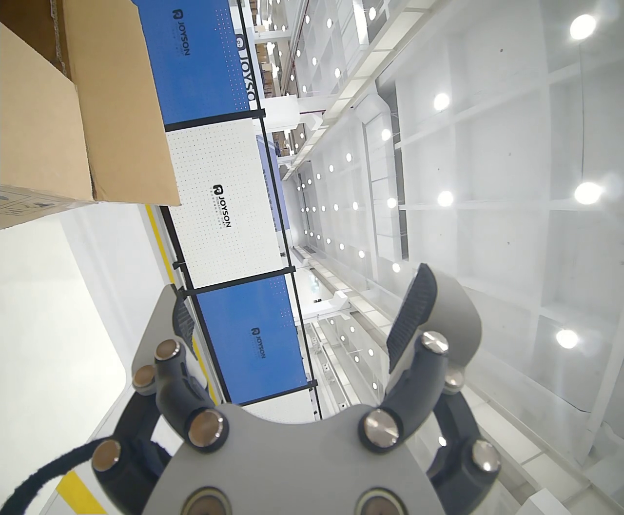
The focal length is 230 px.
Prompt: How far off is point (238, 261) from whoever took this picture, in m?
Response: 2.41 m

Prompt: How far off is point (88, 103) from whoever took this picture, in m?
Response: 0.24 m

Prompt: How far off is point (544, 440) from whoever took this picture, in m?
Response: 5.46 m

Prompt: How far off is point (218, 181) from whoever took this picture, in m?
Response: 2.23 m

